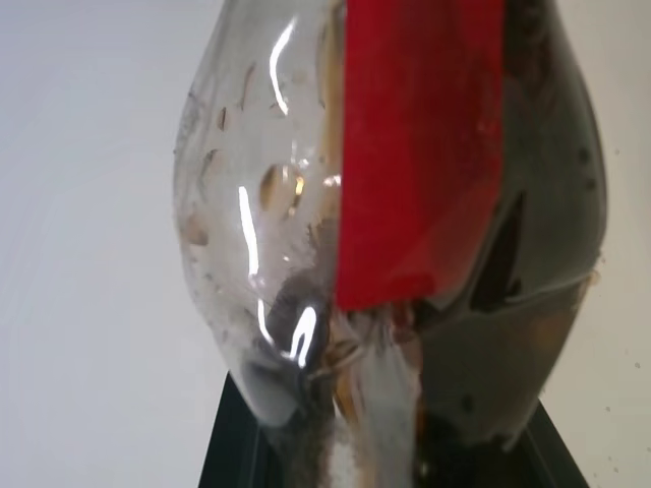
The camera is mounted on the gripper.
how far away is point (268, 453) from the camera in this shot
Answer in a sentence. The distance from the camera to point (268, 453) is 6.2 centimetres.
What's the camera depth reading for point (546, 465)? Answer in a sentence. Seen from the camera, point (546, 465) lies at a depth of 6.3 centimetres.
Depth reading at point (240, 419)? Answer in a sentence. The photo places point (240, 419) at a depth of 6.6 centimetres.
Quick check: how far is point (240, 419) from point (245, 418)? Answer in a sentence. The Euclidean distance from point (240, 419) to point (245, 418) measures 0.1 centimetres.
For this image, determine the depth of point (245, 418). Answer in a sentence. In camera coordinates, point (245, 418) has a depth of 6.5 centimetres.
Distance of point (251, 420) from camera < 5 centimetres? No
